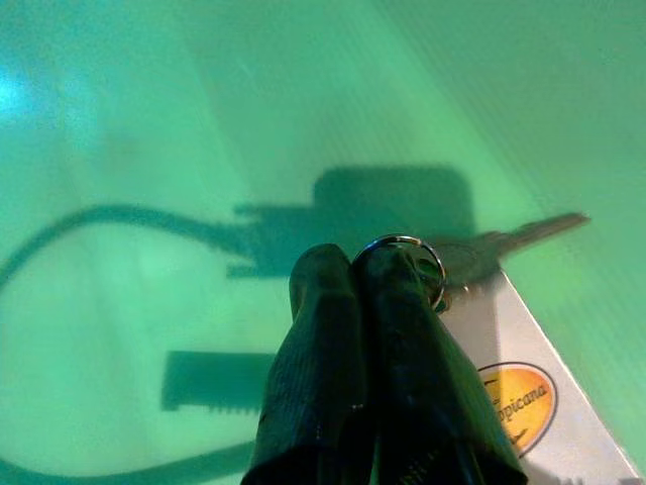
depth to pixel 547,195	12.3cm
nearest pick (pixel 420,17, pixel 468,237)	pixel 468,237
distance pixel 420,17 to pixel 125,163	11.1cm
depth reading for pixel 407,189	12.5cm
